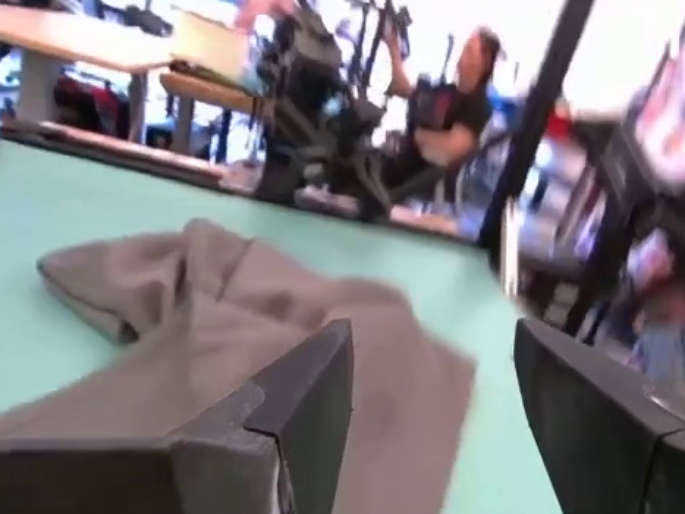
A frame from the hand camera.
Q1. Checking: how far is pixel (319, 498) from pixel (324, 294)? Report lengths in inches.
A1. 13.3 inches

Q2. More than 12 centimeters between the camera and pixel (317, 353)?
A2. no

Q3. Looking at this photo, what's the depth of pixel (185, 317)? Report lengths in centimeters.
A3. 36.3 centimeters

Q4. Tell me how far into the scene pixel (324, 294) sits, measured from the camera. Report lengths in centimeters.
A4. 41.6 centimeters

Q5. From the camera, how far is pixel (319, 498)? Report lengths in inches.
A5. 3.1 inches

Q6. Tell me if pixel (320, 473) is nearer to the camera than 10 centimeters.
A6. yes

